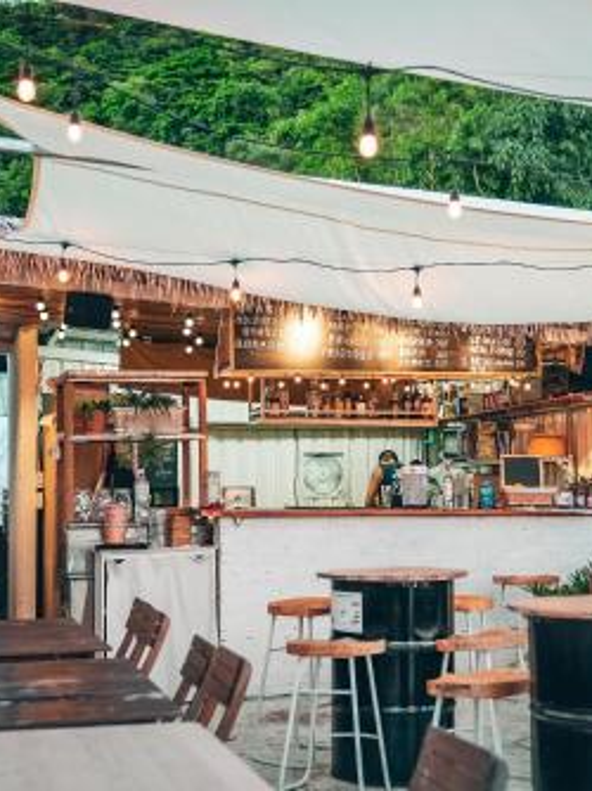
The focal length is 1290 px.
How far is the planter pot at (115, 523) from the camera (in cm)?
830.5
